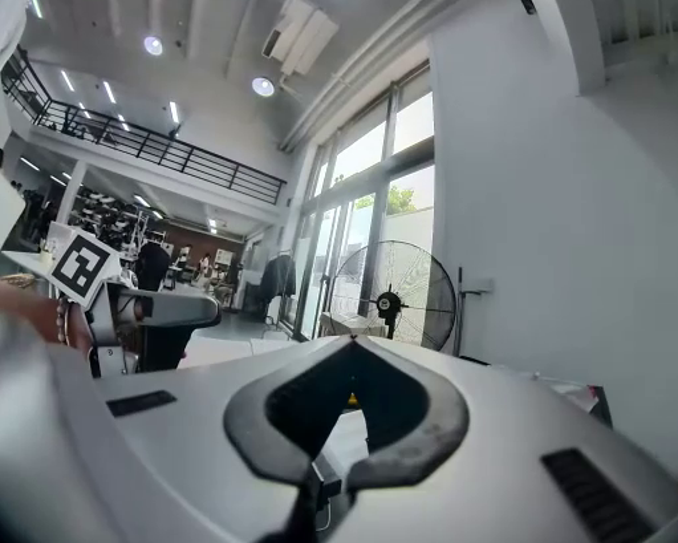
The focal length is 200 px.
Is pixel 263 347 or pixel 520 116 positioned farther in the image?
pixel 263 347

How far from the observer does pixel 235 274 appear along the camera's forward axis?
5.983 m

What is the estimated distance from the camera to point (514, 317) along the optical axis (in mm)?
843

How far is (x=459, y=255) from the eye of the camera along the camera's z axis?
1.160 meters

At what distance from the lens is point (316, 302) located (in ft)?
11.494

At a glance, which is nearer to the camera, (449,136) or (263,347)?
(449,136)

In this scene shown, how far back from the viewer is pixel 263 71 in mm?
3603

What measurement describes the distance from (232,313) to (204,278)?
2.135m

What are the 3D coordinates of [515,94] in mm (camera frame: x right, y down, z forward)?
(1264, -1213, 770)

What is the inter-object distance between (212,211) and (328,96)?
498.9 centimetres

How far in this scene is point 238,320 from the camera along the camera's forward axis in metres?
4.357

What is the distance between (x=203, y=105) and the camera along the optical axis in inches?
164.36

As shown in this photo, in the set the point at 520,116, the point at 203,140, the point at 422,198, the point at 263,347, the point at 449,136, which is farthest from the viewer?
the point at 203,140

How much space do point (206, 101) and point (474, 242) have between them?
7615 mm

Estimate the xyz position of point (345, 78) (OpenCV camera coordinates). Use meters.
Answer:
(0.070, -3.829, 2.918)

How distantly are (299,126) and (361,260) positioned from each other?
4.761 m

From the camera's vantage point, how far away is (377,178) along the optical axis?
256.0 centimetres

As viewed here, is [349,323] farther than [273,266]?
No

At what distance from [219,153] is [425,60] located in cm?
569.4

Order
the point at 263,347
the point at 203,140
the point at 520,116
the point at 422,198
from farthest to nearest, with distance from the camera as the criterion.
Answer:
1. the point at 203,140
2. the point at 263,347
3. the point at 422,198
4. the point at 520,116

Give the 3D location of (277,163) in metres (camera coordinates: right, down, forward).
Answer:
(-2.045, -3.428, 5.801)

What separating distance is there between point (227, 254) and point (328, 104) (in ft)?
17.792

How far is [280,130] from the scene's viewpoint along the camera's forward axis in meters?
5.560
